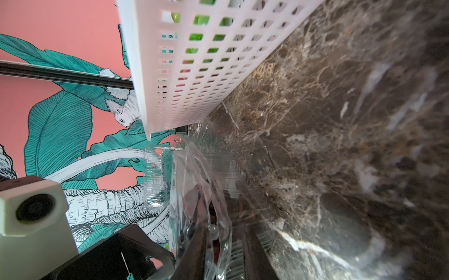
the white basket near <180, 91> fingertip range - 11.3 centimetres
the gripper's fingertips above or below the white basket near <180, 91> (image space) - below
